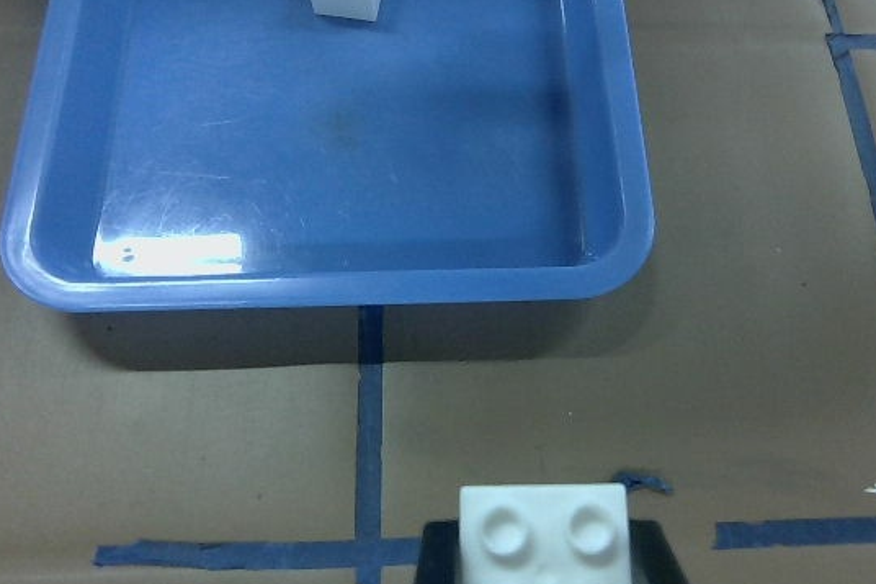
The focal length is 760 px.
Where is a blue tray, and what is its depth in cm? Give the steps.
Location: (232, 148)
Endpoints: (28, 106), (636, 106)
Size in pixels = 636 - 28 = 608 px
Physical size ~ 26.2 cm
Distance from the camera = focal length * physical size / size in pixels = 760 * 26.2 / 608 = 32.8 cm
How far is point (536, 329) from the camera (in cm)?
32.6
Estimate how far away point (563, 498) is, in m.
0.146
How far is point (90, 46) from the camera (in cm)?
35.4
